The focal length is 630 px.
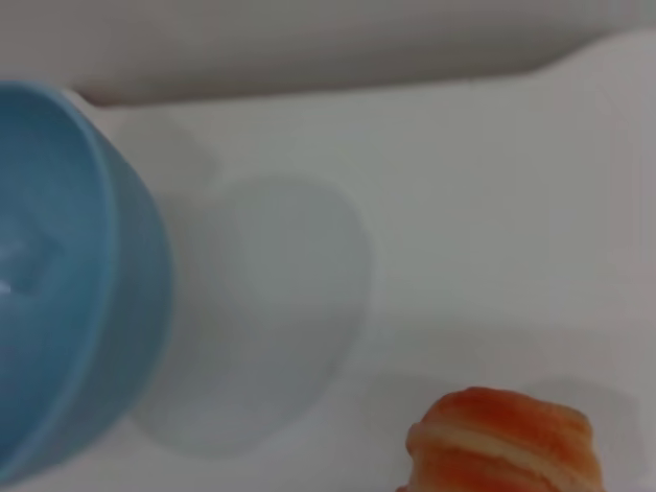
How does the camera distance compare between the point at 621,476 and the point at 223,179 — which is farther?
the point at 223,179

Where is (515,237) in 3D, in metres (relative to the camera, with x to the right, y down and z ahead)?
(0.092, -0.004, 0.311)

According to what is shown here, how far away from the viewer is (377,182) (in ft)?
1.182

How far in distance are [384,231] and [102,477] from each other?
7.62 inches

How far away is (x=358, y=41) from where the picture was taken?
1.297 feet

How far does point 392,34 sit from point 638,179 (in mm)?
166

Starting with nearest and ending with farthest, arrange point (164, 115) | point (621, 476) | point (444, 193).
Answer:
point (621, 476)
point (444, 193)
point (164, 115)

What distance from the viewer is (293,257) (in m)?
0.356

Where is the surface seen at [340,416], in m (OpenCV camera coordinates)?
(0.006, 0.080, 0.299)

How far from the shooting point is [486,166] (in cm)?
33.7

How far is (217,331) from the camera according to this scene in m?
0.347

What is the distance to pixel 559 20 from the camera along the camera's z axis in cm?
34.9

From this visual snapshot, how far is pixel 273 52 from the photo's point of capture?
0.422m

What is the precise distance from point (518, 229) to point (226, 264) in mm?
165

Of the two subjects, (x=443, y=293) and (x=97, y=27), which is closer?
(x=443, y=293)

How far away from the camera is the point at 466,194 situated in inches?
13.13

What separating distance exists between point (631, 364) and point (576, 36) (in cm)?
19.0

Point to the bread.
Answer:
(506, 450)
